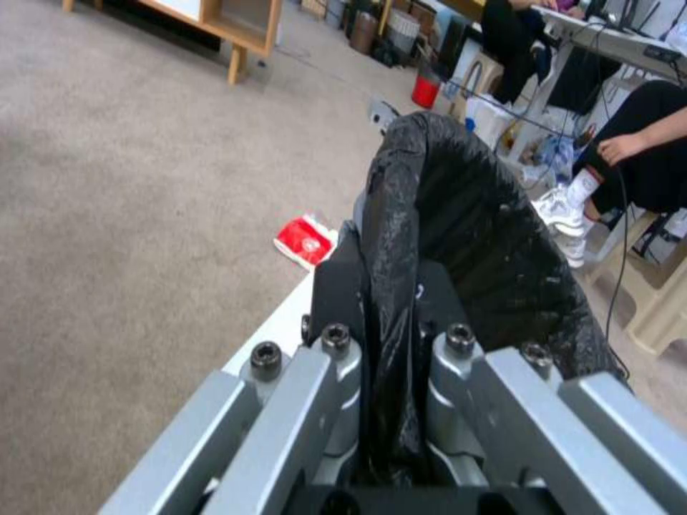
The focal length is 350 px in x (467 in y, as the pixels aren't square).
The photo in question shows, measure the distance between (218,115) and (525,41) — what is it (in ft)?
6.548

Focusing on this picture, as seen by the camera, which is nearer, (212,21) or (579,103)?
(212,21)

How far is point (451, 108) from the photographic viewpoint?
9.592 feet

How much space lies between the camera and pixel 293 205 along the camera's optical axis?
1.084 m

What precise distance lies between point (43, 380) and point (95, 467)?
0.468 feet

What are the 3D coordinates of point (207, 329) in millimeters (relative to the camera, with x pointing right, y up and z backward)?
(-269, -107, -678)

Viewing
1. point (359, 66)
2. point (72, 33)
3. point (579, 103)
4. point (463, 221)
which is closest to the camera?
point (463, 221)

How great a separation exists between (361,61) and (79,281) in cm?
276.5

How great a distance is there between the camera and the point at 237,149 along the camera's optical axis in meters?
1.195

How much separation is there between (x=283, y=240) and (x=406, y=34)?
10.337 feet

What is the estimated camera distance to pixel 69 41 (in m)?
1.271

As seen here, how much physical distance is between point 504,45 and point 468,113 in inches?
18.54

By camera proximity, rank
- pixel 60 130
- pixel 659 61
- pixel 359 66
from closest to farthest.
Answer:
1. pixel 60 130
2. pixel 659 61
3. pixel 359 66

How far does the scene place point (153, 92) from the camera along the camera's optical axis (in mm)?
1244

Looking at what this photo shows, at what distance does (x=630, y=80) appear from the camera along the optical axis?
6.635 ft

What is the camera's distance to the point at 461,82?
10.080 ft

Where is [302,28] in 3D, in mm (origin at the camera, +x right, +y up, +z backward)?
(-378, 1514, -3066)

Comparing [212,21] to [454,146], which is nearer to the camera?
[454,146]

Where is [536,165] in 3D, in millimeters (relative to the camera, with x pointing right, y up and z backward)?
(1432, 510, -2587)

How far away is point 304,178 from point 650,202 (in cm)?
132.0

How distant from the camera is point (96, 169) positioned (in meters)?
0.865

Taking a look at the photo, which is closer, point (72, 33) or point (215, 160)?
point (215, 160)

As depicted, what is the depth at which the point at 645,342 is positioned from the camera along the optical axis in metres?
1.302
